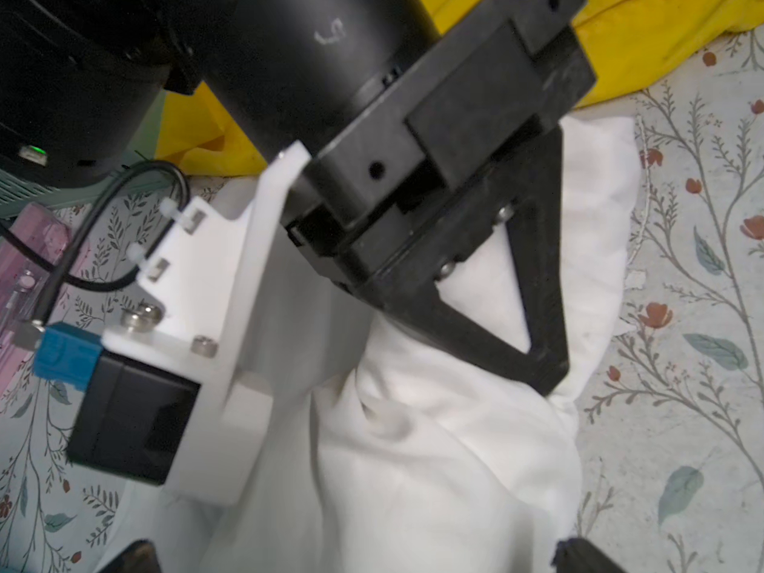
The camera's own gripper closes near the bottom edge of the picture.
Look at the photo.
Is the white shorts seen at (401, 501) to the gripper's left or to its right?
=> Right.
find the forward offset of the white shorts seen at (401, 501) from the fingertips along the tool axis
=> Around 16mm.
